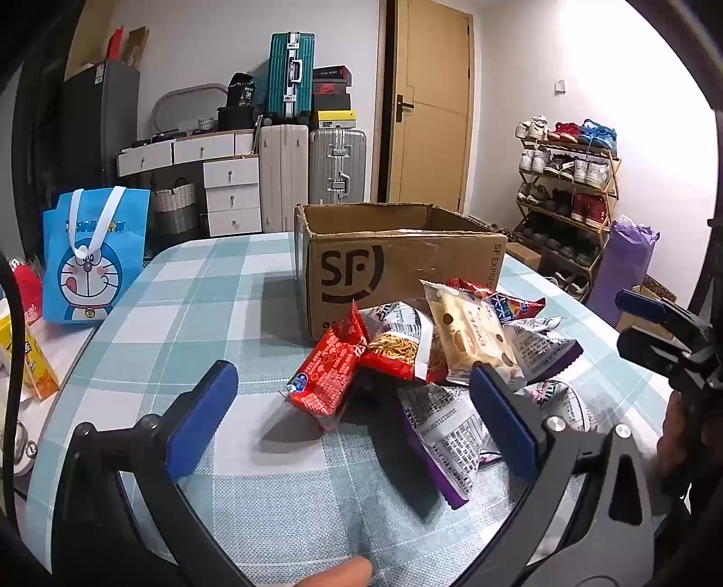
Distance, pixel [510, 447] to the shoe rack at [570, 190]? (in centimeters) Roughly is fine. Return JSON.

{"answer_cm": 240}

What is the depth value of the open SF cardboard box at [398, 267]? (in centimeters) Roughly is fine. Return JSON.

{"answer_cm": 29}

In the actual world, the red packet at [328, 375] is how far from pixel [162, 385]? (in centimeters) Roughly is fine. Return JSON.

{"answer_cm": 21}

